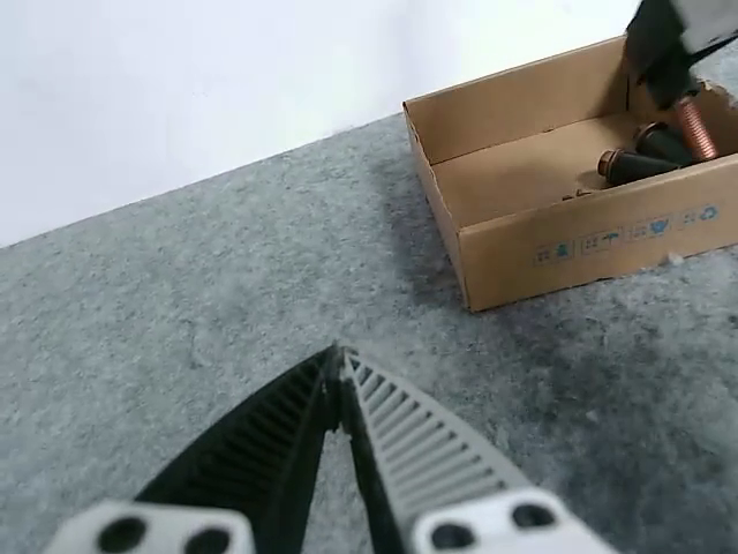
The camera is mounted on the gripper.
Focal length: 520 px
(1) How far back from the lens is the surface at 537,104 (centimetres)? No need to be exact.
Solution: Around 34 centimetres.
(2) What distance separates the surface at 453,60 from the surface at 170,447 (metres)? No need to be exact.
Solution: Around 0.35 metres.
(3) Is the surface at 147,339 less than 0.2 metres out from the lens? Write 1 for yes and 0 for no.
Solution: 0
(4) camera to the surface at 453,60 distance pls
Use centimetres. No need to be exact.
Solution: Around 42 centimetres.
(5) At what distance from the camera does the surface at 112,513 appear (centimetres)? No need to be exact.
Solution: Around 7 centimetres.
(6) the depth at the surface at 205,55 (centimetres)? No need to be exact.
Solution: Around 39 centimetres.
